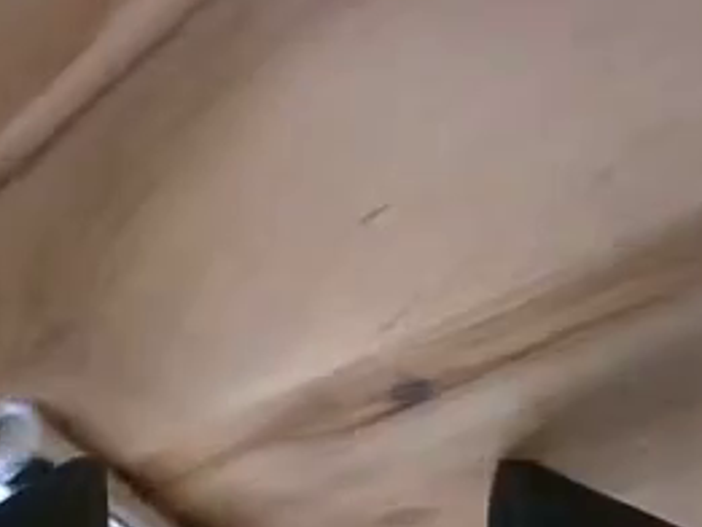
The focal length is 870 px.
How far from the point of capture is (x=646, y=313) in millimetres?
88

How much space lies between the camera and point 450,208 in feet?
0.27

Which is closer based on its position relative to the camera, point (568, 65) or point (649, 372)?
point (568, 65)

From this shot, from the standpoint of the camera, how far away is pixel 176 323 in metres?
0.10

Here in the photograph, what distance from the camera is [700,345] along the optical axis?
9.1 cm

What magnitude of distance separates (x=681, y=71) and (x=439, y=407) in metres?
0.05

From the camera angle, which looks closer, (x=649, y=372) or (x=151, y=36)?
(x=151, y=36)

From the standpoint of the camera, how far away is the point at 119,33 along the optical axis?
7.1 centimetres

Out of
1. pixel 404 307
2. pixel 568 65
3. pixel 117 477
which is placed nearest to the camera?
pixel 568 65

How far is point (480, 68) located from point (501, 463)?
54 millimetres

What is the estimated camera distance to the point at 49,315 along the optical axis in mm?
97

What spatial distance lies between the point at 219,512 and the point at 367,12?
8.5cm

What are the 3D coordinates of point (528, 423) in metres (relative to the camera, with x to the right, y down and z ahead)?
(0.020, 0.019, 0.104)

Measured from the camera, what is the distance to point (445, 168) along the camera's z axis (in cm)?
7.8

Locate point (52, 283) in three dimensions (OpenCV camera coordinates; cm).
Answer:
(-3.3, 0.2, 9.3)

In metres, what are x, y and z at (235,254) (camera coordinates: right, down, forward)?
(-0.012, -0.001, 0.087)

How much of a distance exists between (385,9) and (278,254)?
28mm

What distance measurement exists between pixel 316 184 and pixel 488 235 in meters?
0.02

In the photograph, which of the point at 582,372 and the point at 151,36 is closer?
the point at 151,36

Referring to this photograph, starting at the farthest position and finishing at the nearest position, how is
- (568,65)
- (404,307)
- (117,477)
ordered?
(117,477) → (404,307) → (568,65)

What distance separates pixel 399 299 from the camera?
3.55 inches

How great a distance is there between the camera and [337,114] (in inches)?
2.95

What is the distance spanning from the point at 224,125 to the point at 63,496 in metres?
0.04
